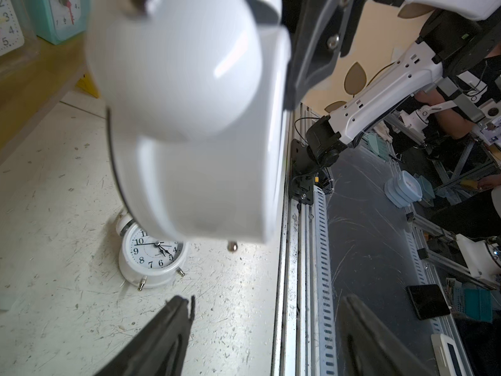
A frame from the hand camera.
<question>If the gripper were to line up with the teal clock, would it shift left or right? Return JSON.</question>
<answer>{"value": "left"}</answer>
<question>Would the hand remain short of the teal clock following a 6 inches forward move along its axis? Return JSON.</question>
<answer>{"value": true}</answer>
